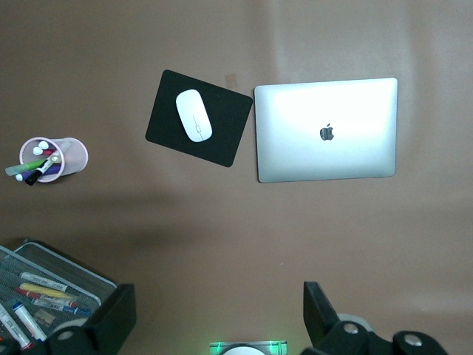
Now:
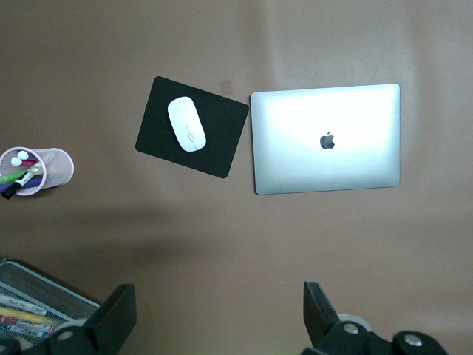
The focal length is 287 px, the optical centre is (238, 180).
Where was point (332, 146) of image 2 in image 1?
[331, 137]
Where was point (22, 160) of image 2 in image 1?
[43, 150]
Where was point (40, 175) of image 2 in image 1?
[58, 163]
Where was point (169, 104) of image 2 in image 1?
[177, 96]
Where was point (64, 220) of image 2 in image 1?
[80, 205]
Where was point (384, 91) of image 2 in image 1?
[382, 85]
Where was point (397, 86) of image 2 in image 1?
[395, 80]
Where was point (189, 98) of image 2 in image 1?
[196, 91]
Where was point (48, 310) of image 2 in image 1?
[68, 285]
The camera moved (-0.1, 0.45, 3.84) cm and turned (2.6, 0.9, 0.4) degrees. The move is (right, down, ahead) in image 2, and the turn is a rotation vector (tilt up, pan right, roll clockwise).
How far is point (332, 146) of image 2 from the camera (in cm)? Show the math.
Same point in image 1: (331, 137)
Lens distortion: small
With the camera's turn undone = (331, 137) rotated by (-2.6, -0.9, -0.4) degrees = (325, 150)
Shift in x = 325 - 332 = -7 px, too small to triangulate
Depth ≈ 58.9 cm
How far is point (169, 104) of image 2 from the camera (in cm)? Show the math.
Same point in image 1: (177, 96)
Lens distortion: small
With the camera's turn undone = (177, 96) rotated by (-2.6, -0.9, -0.4) degrees = (173, 110)
Shift in y = 110 - 104 = 6 px, too small to triangulate
Depth ≈ 57.7 cm
